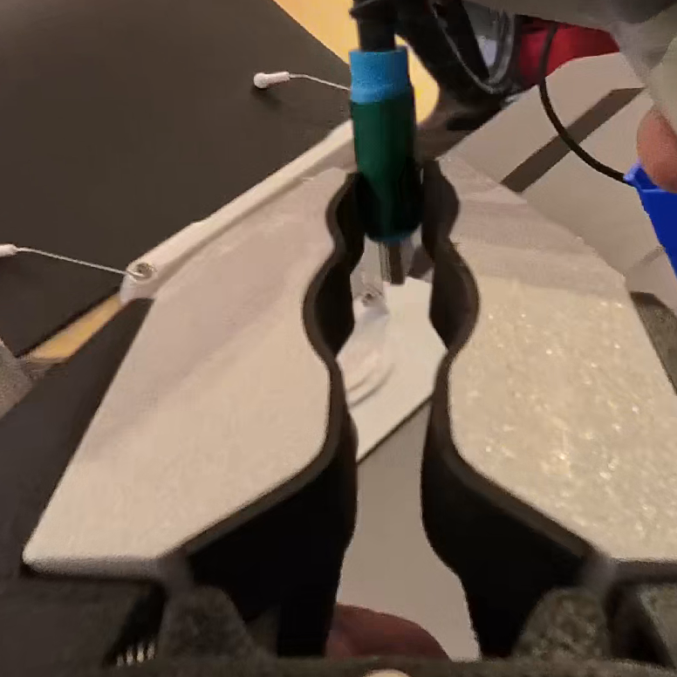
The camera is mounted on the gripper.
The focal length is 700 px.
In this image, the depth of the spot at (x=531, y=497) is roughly 70 mm.
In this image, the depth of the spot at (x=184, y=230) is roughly 402 mm.
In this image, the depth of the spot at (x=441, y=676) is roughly 55 mm.
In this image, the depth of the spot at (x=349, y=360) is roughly 550 mm.
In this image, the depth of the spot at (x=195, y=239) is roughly 398 mm.
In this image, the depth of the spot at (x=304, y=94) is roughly 470 mm.
